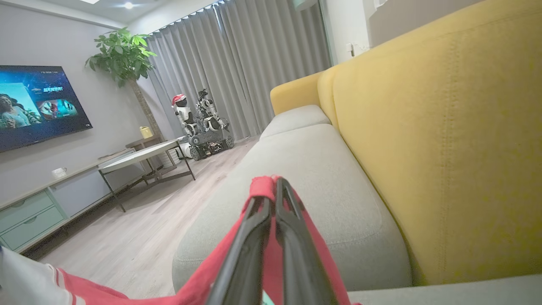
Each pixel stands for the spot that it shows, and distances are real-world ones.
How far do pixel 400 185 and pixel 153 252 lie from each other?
4.266ft

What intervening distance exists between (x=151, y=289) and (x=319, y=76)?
8.041 ft

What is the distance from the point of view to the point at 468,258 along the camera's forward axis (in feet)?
1.08

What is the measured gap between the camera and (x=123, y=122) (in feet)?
9.25

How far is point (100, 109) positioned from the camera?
255.6 cm

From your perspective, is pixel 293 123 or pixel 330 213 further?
pixel 293 123

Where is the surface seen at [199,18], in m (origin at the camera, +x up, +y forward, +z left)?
(2.359, 3.187, 1.122)

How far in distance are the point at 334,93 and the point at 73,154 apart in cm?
267.5

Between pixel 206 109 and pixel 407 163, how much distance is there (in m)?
3.29

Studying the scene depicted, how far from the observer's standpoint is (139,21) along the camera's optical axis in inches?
129.90

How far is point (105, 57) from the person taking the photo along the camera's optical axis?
8.653 ft

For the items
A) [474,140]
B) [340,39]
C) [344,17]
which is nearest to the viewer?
[474,140]

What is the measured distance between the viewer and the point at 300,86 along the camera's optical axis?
2.52 metres

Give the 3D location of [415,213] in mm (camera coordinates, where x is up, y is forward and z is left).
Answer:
(-83, 393, -274)

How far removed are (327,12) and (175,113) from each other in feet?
8.85

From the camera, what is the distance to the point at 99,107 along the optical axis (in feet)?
8.37

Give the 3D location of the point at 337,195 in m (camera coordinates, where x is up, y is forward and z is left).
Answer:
(-0.067, 0.531, -0.168)

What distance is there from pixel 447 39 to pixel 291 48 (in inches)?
131.62

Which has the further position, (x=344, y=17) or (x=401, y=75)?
(x=344, y=17)

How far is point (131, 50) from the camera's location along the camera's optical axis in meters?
2.78

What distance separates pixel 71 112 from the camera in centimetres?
220.1

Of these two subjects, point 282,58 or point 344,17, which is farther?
point 282,58

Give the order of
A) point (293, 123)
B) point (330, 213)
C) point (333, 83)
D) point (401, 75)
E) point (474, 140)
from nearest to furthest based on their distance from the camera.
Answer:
point (474, 140)
point (401, 75)
point (330, 213)
point (333, 83)
point (293, 123)
